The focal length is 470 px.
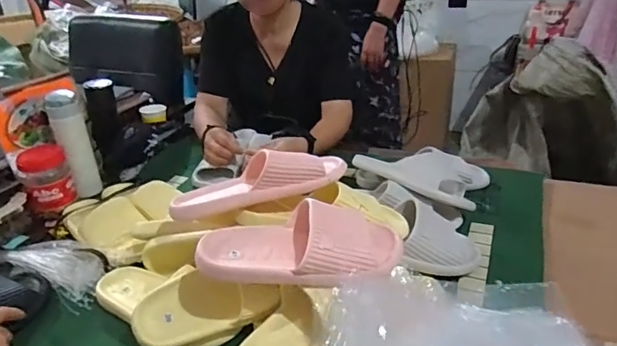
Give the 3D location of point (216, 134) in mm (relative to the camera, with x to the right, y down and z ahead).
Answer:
(-190, -80, 975)

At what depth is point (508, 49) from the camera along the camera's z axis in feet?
6.928

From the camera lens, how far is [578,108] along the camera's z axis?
42.24 inches

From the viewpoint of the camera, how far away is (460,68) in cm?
237.5

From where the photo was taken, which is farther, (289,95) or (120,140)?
(289,95)

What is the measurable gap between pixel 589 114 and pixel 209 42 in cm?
96.6

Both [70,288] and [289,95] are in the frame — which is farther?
[289,95]

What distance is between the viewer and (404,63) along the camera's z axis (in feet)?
5.884

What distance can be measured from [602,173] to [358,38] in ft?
3.081

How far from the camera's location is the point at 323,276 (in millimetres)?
551

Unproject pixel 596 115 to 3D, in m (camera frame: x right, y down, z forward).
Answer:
(0.639, -0.128, 1.052)

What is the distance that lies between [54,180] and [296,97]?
3.122 feet

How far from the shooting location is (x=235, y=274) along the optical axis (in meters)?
0.569

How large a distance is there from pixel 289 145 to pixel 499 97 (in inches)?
22.27

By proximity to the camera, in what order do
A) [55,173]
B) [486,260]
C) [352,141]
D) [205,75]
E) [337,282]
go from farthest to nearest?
1. [352,141]
2. [205,75]
3. [55,173]
4. [486,260]
5. [337,282]

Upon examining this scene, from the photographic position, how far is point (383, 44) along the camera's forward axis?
5.403 ft

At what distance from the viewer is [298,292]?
0.617 meters

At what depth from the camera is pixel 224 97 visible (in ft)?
4.199

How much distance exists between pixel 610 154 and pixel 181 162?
100.3 centimetres

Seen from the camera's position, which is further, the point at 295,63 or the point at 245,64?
the point at 295,63

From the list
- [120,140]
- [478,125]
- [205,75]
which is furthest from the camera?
[205,75]

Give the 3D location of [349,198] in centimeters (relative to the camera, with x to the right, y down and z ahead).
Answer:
(5.8, 3.6, 66.7)

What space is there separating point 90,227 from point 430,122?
1.720m
